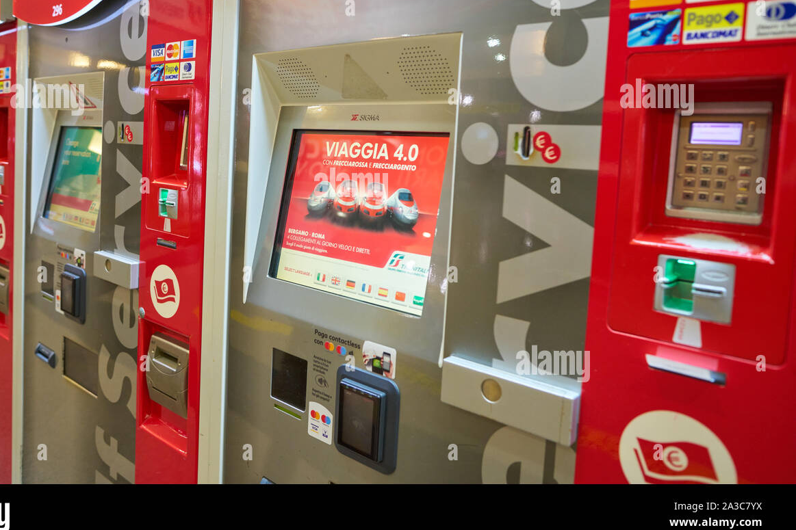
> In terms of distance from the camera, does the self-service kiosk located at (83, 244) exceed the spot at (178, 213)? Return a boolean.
True
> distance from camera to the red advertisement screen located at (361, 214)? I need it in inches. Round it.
Its depth is about 45 in.
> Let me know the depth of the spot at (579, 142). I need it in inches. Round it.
Somewhere near 34 in.
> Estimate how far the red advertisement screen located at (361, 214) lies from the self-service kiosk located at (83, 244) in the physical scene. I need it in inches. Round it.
Close to 30 in.
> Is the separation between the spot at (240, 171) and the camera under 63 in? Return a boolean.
True
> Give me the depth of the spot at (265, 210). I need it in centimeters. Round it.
124 cm, roughly.
